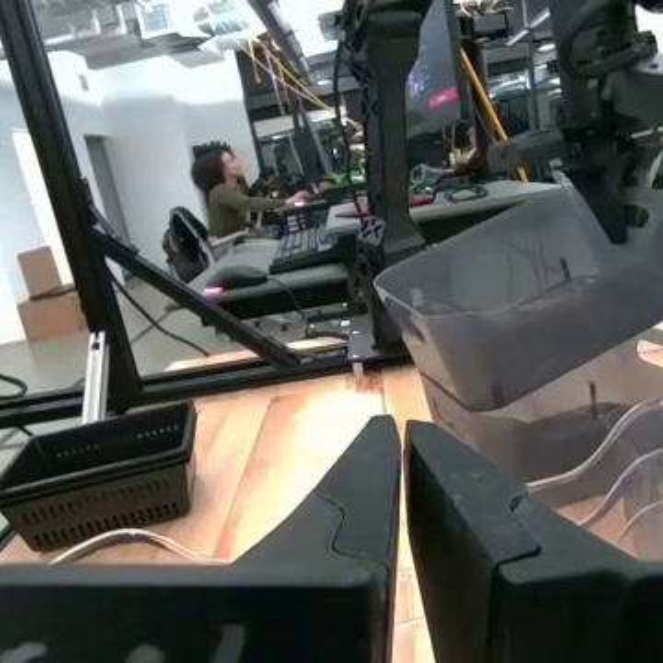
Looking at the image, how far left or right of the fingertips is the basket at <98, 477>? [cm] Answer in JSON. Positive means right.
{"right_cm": -21.3}
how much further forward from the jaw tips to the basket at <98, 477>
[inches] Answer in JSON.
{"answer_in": 12.1}
